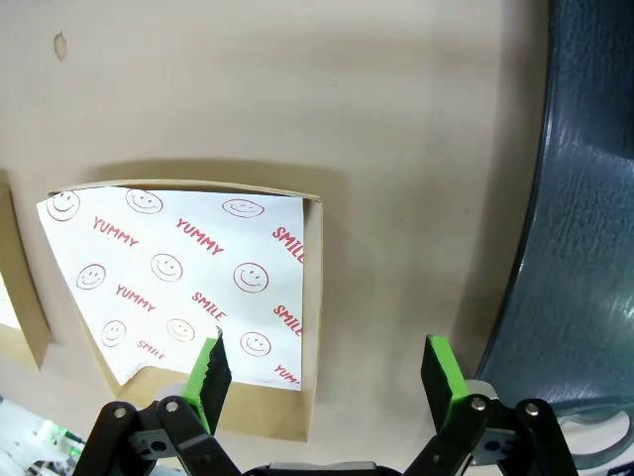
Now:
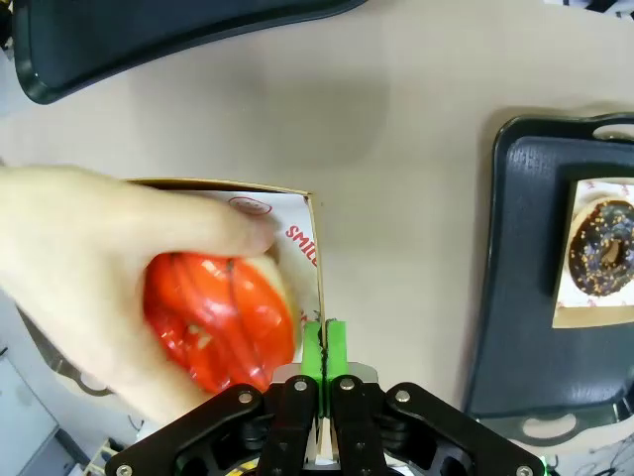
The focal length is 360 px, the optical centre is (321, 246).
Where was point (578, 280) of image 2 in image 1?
out of view
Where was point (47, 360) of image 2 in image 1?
out of view
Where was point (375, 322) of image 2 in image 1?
[275, 162]
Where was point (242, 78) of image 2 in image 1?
out of view
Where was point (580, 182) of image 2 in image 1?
out of view
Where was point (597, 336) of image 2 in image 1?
out of view
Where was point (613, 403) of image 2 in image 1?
out of view
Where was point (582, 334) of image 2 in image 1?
out of view
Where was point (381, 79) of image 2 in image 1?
out of view
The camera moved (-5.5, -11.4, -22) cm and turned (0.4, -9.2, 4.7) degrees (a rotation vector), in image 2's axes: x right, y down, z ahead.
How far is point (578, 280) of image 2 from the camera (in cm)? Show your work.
Same point in image 1: out of view, so can't triangulate
Estimated depth ≈ 26.2 cm
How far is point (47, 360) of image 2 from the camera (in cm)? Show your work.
Same point in image 1: out of view, so can't triangulate
Estimated depth ≈ 56.8 cm
